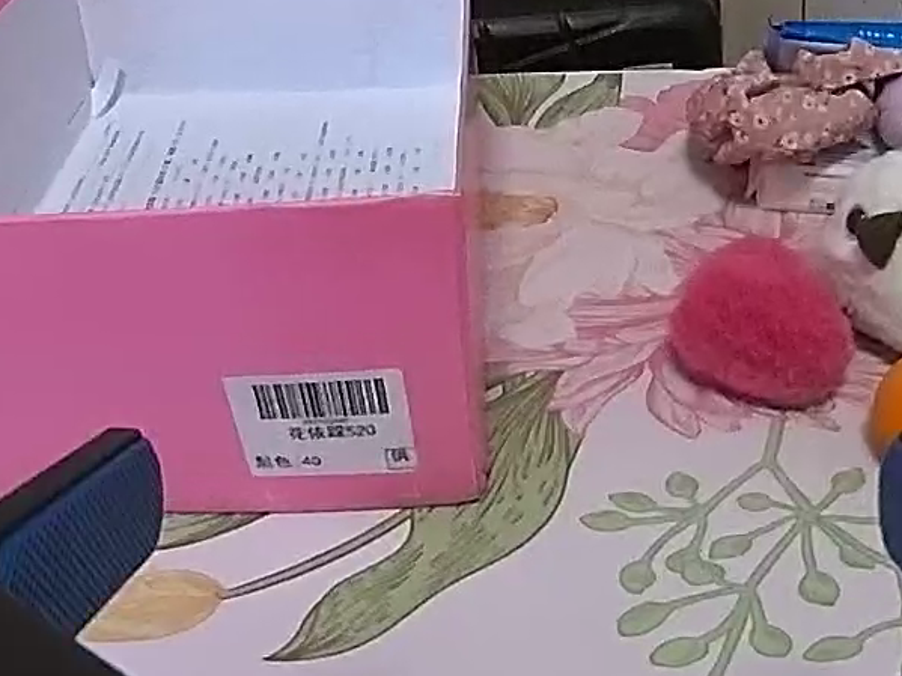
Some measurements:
**Question:** Should the pink pompom be moved right or left so that it lands in the horizontal middle of the photo?
1) right
2) left
**Answer:** 2) left

**Question:** Quick check: is the pink pompom less than 2 cm wide?
1) No
2) Yes
**Answer:** 1) No

